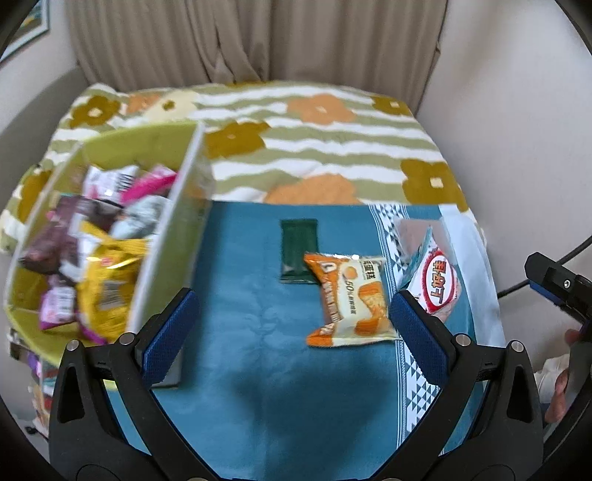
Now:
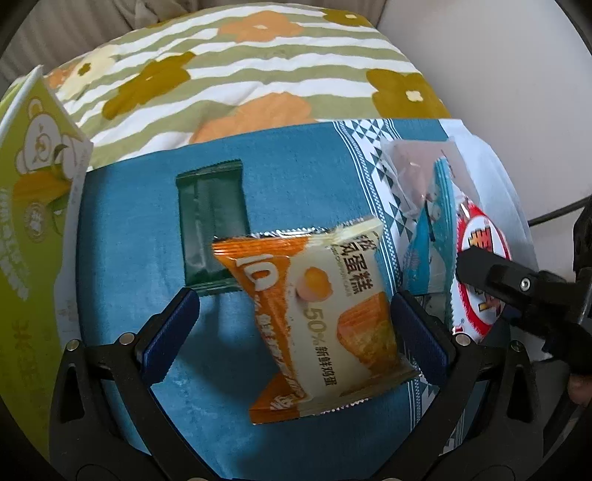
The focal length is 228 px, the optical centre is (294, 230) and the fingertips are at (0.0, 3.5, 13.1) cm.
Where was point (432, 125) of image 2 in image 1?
[432, 209]
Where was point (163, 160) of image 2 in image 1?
[267, 209]
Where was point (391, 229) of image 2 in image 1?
[393, 267]
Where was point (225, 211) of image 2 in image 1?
[308, 243]
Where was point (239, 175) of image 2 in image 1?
[315, 227]
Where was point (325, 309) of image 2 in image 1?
[354, 282]
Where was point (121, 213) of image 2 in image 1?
[239, 232]
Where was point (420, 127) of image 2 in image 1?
[423, 211]
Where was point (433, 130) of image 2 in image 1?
[433, 212]
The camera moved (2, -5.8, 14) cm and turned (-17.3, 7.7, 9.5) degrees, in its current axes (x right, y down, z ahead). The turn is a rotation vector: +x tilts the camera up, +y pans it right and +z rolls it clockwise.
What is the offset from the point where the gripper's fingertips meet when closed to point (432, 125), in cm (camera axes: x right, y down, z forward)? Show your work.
In image 1: (432, 209)
Lens distortion: too large to triangulate
Estimated depth ≈ 21.1 cm
Right of the camera ≈ 16.1 cm
Down from the camera ≈ -12.2 cm
Offset = (right, down, depth) - fingertips = (16.1, -12.2, 21.1) - (0.0, 3.5, 13.1) = (16.1, -15.7, 8.0) cm
Between the fingers? no
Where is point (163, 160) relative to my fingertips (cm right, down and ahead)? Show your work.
In image 1: (267, 209)
Lens distortion: too large to triangulate
Estimated depth ≈ 16.0 cm
Right of the camera ≈ -10.9 cm
Down from the camera ≈ -5.8 cm
Offset = (right, down, depth) - fingertips = (-10.9, -5.8, 16.0) - (0.0, 3.5, 13.1) = (-10.9, -9.3, 2.9) cm
Between the fingers? no
